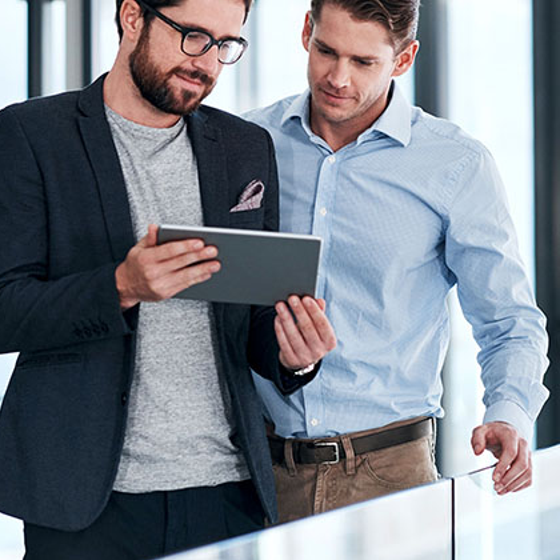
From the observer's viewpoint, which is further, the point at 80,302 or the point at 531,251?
the point at 531,251

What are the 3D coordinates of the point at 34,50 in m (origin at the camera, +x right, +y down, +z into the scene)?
(-0.65, -0.61, 3.94)

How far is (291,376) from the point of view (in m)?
2.15

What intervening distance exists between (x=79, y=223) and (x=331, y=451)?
599 mm

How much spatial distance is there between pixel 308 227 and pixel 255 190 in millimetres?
339

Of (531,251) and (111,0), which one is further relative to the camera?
(531,251)

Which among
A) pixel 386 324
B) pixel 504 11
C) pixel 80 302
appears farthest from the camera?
pixel 504 11

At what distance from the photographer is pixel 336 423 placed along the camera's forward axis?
2.40 meters

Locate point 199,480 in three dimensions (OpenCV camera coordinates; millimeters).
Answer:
(-110, 274, 2037)

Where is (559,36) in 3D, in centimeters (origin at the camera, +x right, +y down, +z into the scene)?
(108, -95, 568)

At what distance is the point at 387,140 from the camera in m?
2.52

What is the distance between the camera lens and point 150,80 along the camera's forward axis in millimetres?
2083

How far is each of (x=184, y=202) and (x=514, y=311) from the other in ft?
2.15

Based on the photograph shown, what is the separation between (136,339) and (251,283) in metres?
0.19

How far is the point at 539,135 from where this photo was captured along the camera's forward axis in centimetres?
569

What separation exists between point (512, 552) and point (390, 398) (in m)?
0.34

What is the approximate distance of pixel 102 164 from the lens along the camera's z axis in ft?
6.70

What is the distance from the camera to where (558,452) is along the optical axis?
238 cm

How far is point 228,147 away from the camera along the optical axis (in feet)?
7.08

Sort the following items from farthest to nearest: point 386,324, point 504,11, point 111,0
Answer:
point 504,11, point 111,0, point 386,324

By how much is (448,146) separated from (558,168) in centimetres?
327

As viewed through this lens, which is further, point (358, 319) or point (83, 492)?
point (358, 319)

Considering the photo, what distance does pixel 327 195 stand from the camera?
248 centimetres
